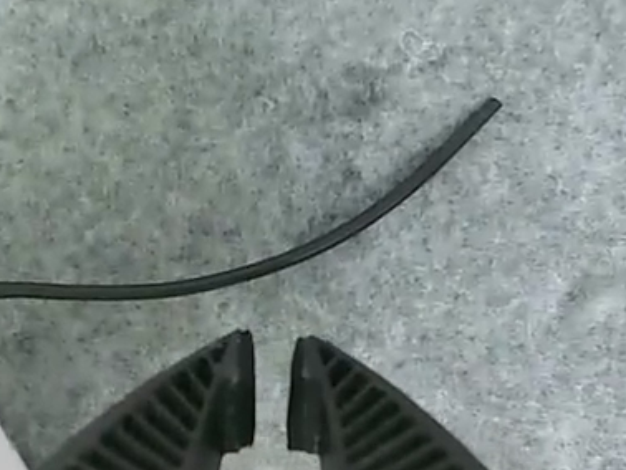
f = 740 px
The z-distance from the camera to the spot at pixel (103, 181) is 172 mm.
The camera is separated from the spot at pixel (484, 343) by 170 mm.
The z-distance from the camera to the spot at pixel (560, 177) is 172 mm.
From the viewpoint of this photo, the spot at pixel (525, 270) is 171 mm away.
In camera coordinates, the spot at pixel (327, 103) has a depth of 173 mm.
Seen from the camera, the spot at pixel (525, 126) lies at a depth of 173 mm.
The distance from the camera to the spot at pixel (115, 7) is 175 mm.
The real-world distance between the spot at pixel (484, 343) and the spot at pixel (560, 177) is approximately 42 mm.
